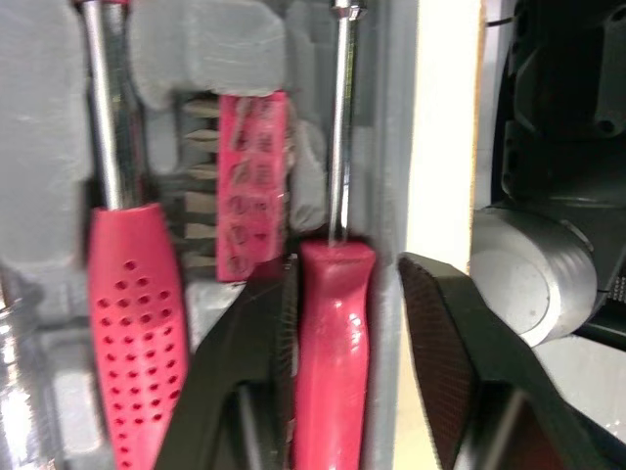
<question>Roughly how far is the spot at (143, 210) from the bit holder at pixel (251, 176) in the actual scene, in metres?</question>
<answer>Around 0.027 metres.</answer>
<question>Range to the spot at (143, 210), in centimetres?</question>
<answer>Close to 9.1 centimetres.</answer>
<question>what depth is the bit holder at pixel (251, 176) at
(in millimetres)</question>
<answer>Its depth is about 93 millimetres.</answer>
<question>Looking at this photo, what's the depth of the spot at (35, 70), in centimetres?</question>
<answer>Roughly 7.9 centimetres.</answer>
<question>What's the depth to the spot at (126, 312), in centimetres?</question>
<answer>It's 9.4 centimetres away.</answer>
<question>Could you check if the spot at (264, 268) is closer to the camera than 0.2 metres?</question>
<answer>Yep.</answer>
